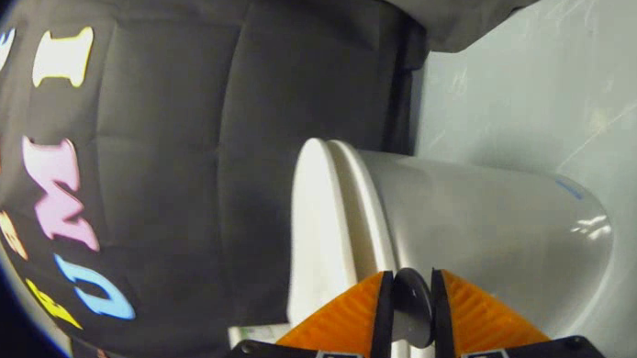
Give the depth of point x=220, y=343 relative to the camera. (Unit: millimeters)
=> 937
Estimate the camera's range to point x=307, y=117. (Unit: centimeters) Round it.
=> 73
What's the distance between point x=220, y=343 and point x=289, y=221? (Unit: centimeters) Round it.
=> 68
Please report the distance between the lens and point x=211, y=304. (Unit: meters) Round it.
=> 0.87
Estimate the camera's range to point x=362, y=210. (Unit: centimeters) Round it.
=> 20
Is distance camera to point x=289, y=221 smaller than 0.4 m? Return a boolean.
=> False
